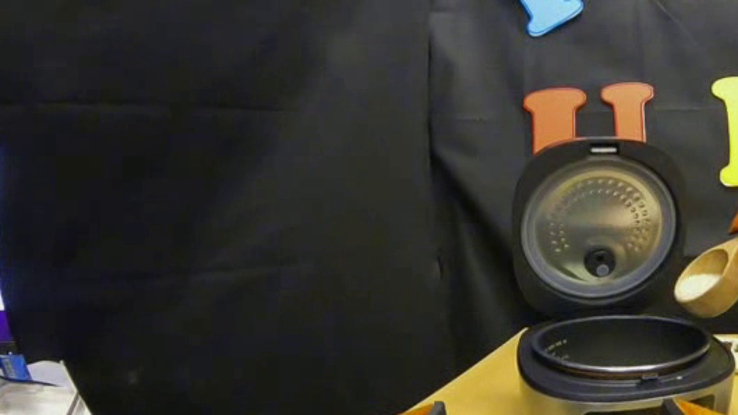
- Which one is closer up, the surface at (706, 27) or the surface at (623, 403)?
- Closer: the surface at (623, 403)
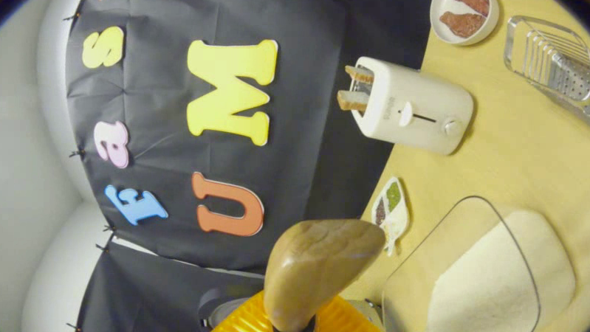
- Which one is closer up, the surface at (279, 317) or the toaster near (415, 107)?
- Closer: the surface at (279, 317)
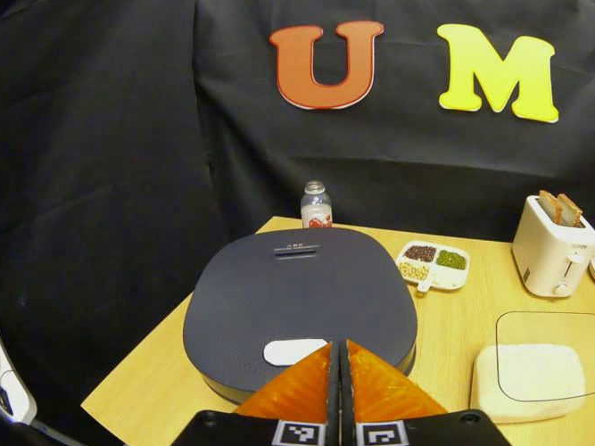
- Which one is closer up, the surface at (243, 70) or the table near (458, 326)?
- Closer: the table near (458, 326)
